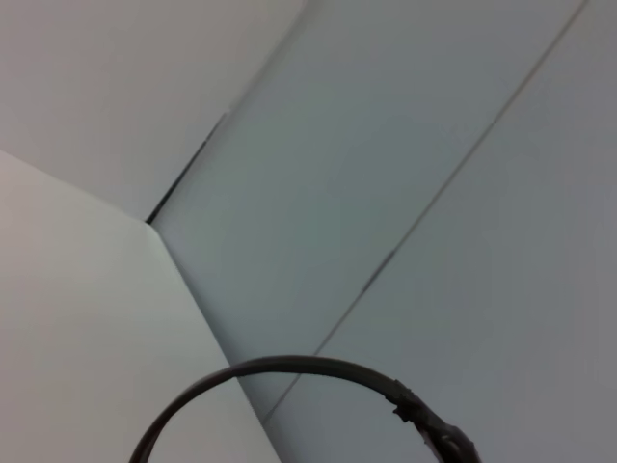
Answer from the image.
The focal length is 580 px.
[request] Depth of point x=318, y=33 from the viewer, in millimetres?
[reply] about 733 mm
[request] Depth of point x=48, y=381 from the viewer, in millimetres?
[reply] about 389 mm
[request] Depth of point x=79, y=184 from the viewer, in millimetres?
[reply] about 752 mm
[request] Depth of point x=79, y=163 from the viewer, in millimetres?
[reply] about 739 mm
